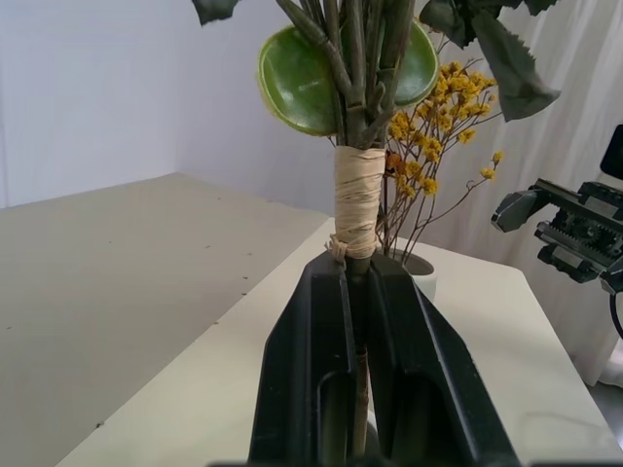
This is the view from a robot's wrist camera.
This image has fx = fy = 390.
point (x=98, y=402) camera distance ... 11.2 inches
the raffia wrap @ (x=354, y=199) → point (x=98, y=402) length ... 11.5 inches
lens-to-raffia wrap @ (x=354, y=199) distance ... 3.5 inches
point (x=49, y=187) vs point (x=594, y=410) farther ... point (x=49, y=187)
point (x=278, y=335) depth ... 2.7 inches
